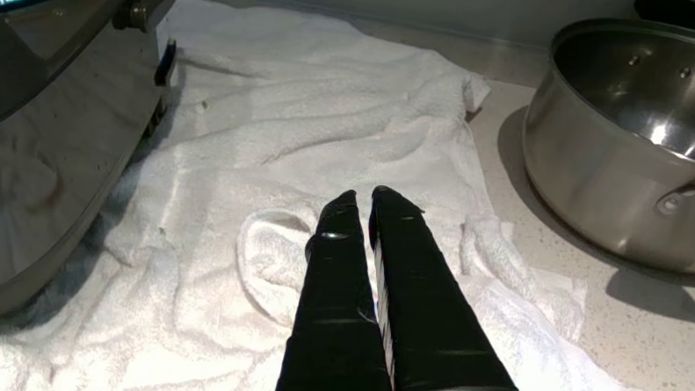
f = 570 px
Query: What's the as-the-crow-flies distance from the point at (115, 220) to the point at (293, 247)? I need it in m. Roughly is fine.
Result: Approx. 0.12 metres.
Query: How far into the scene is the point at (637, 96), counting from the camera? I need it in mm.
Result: Approx. 520 millimetres.
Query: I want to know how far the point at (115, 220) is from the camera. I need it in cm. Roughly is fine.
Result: Approx. 37 centimetres.
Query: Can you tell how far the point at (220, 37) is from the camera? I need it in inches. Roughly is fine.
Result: Approx. 23 inches.
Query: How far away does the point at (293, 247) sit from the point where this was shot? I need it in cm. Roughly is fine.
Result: Approx. 37 centimetres.
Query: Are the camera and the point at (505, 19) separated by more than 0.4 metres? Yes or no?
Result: Yes.
